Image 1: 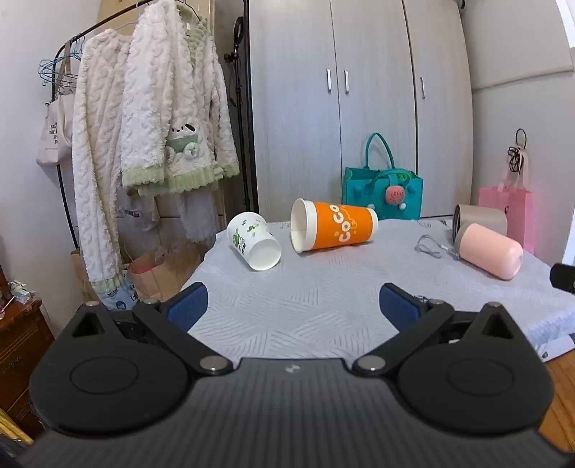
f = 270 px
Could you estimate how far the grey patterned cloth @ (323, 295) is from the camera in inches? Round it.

Estimated at 13 inches.

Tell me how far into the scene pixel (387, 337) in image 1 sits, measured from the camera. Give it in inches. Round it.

Looks like 9 inches.

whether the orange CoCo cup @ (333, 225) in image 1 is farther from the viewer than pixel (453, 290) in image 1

yes

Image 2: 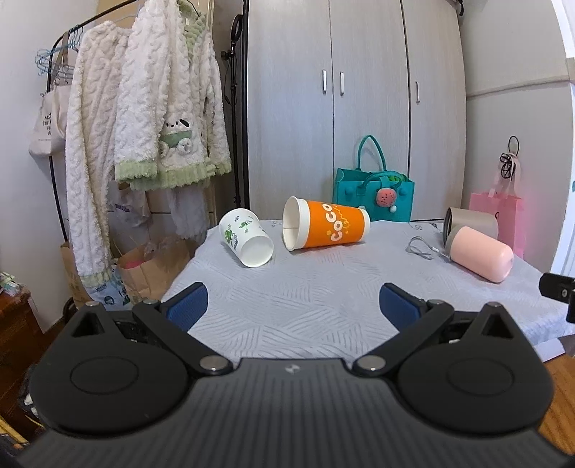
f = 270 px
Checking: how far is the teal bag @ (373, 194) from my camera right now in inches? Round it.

Roughly 36 inches from the viewpoint.

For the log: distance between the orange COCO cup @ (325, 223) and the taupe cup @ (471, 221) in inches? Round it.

11 inches or so.

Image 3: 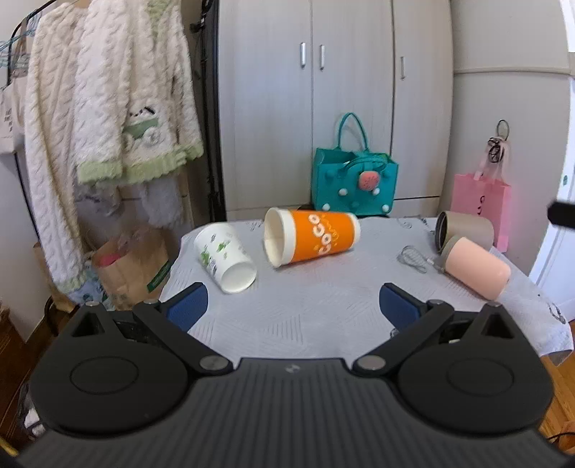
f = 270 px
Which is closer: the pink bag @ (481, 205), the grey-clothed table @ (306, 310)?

The grey-clothed table, it seems.

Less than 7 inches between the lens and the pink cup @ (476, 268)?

no

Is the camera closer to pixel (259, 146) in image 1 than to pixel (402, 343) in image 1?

no

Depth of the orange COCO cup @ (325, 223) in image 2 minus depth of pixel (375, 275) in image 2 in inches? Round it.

2 inches more distance.

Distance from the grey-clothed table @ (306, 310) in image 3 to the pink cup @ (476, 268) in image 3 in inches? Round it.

Around 10 inches, point to point.

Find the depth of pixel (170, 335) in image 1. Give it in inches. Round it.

It's roughly 3 inches from the lens.

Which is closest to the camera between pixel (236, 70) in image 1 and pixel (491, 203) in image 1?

Pretty sure it's pixel (491, 203) in image 1.

